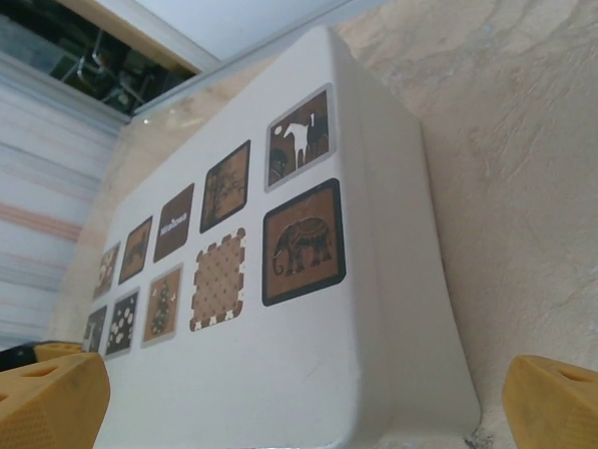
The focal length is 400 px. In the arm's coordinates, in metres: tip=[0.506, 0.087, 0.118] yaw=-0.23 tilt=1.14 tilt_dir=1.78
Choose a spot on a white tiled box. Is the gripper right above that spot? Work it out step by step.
White tiled box: at (330, 352)
Where the gripper would land: (371, 383)
Gap right in the picture ~ -0.009 m
Gap up in the picture ~ 0.009 m
Picture right, in the arm's axes = (cos(yaw), sin(yaw)) = (cos(-0.23), sin(-0.23)) = (0.974, -0.228)
Picture up, in the arm's axes = (-sin(yaw), cos(yaw)) = (0.228, 0.974)
Move = gap right * picture right + gap up * picture up = -0.009 * (0.974, -0.228) + 0.009 * (0.228, 0.974) = (-0.007, 0.011) m
Target = tip + move = (0.506, 0.087) + (-0.007, 0.011) = (0.499, 0.098) m
Length of the move = sqrt((-0.007)**2 + 0.011**2) = 0.013 m
Lined up (within 0.02 m)? 0.013 < 0.02, so yes
